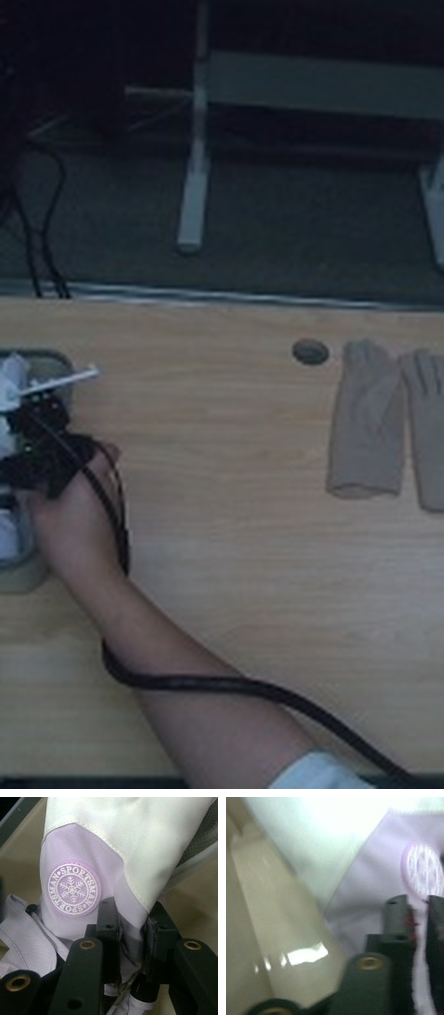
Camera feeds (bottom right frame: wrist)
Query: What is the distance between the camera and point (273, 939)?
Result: about 21.5 cm
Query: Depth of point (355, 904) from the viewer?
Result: about 11.6 cm
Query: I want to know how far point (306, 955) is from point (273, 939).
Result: about 2.8 cm
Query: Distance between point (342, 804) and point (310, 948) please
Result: about 11.3 cm
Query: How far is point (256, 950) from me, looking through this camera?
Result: about 20.5 cm
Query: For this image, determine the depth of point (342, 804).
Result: about 12.9 cm
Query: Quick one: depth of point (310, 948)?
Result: about 20.9 cm
